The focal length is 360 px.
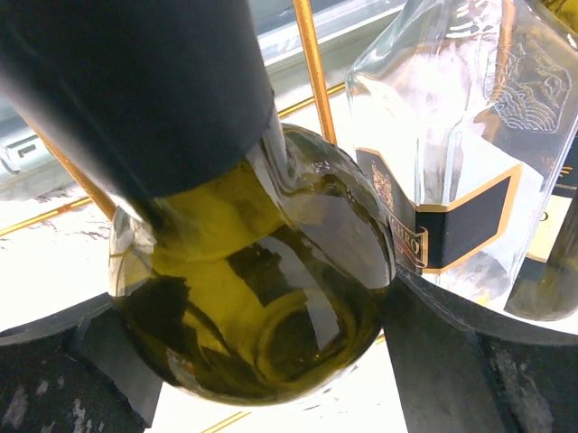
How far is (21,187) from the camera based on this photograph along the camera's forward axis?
24.6cm

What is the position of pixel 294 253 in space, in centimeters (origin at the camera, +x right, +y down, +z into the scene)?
(0.1, 0.9, 8.8)

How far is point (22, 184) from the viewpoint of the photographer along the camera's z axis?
24.3 centimetres

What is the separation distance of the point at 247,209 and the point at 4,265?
10.77 inches

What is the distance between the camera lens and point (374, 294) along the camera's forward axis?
10.2cm

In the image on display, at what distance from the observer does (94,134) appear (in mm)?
58

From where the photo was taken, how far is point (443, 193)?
115 mm

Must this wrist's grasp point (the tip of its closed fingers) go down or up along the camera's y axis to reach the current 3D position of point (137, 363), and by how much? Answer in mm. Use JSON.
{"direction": "down", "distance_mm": 24}

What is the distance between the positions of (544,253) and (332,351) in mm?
149

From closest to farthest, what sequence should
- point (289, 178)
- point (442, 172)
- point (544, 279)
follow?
point (289, 178), point (442, 172), point (544, 279)

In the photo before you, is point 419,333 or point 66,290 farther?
point 66,290

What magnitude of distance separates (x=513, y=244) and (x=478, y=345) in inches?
4.26

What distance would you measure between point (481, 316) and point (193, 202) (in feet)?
0.23

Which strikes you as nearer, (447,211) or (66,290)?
(447,211)

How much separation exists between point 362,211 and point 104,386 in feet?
0.27

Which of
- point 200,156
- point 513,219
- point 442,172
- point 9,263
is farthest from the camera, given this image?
point 9,263

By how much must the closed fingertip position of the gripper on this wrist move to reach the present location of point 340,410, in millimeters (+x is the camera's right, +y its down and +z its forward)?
(43, 126, 117)

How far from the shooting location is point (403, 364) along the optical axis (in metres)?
0.11

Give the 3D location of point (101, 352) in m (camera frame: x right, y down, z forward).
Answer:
(-0.047, 0.033, 0.086)

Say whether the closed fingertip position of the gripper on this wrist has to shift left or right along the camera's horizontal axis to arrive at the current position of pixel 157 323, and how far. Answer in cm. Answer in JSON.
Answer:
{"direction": "left", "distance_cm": 2.8}

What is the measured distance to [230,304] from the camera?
85 millimetres

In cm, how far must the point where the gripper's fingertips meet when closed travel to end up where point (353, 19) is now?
12.9

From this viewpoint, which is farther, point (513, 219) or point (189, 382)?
point (513, 219)

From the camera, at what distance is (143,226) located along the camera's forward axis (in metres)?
0.08

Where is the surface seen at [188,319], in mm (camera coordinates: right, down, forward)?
(-25, 24, 85)

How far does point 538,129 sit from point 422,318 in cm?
7.2

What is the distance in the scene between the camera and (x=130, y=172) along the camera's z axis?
6.5cm
